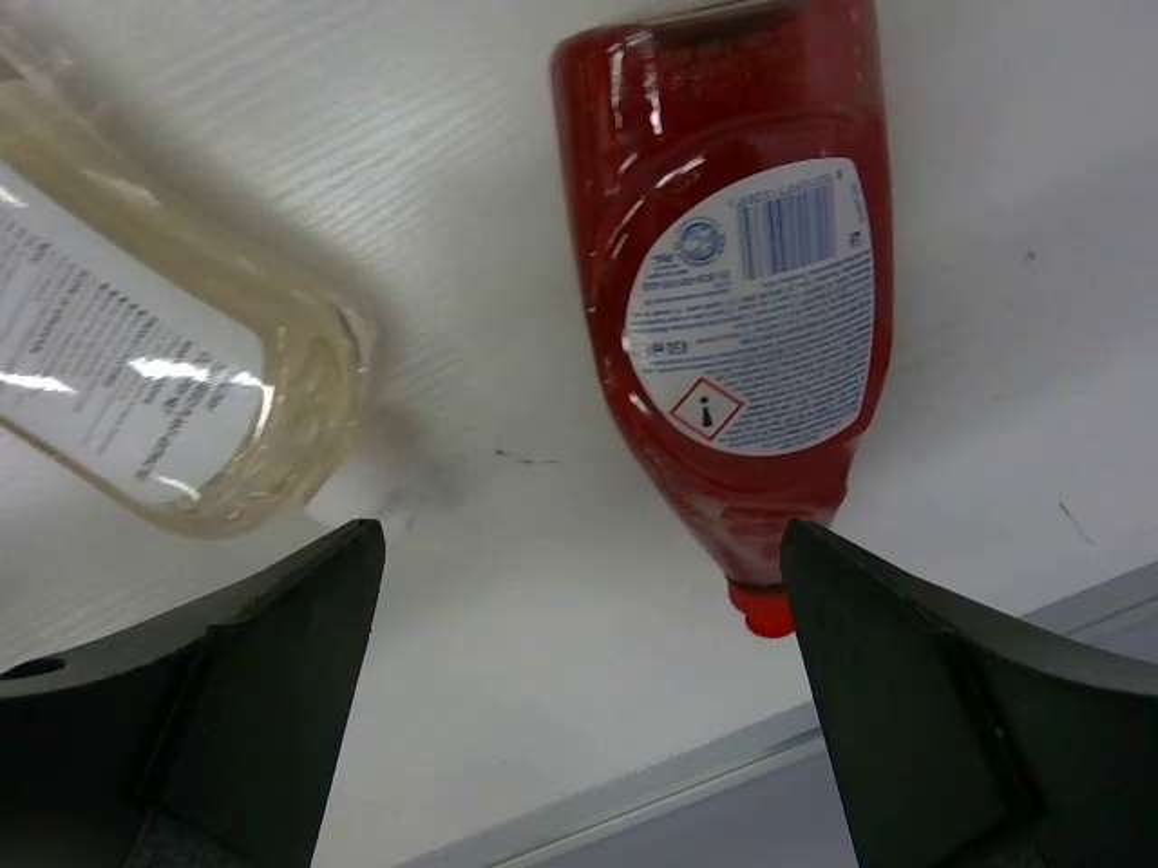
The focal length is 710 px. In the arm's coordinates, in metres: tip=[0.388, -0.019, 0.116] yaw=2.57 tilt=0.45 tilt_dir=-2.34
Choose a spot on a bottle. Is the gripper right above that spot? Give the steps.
Bottle: pixel (721, 127)
Spot straight below the gripper: (551, 367)
Gap right in the picture: about 0.041 m
Gap up in the picture: about 0.077 m
Picture right, in the arm's axes = (cos(yaw), sin(yaw)) = (cos(2.57), sin(2.57)) = (-0.841, 0.541)
Picture up, in the arm's axes = (-sin(yaw), cos(yaw)) = (-0.541, -0.841)
Move = gap right * picture right + gap up * picture up = 0.041 * (-0.841, 0.541) + 0.077 * (-0.541, -0.841) = (-0.076, -0.043) m
Goal = tip + move = (0.388, -0.019) + (-0.076, -0.043) = (0.312, -0.062) m
Length of the move = sqrt((-0.076)^2 + (-0.043)^2) = 0.087 m
Lined up (within 0.02 m)? 0.087 >= 0.02, so no
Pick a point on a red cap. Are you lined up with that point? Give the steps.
Red cap: pixel (766, 610)
Spot straight below the gripper: (551, 367)
Gap right in the picture: about 0.073 m
Gap up in the picture: about -0.082 m
Picture right, in the arm's axes = (cos(yaw), sin(yaw)) = (cos(2.57), sin(2.57)) = (-0.841, 0.541)
Picture up, in the arm's axes = (-sin(yaw), cos(yaw)) = (-0.541, -0.841)
Move = gap right * picture right + gap up * picture up = 0.073 * (-0.841, 0.541) + (-0.082) * (-0.541, -0.841) = (-0.017, 0.108) m
Goal = tip + move = (0.388, -0.019) + (-0.017, 0.108) = (0.371, 0.089) m
Length of the move = sqrt((-0.017)^2 + 0.108^2) = 0.109 m
Lined up (within 0.02 m)? 0.109 >= 0.02, so no
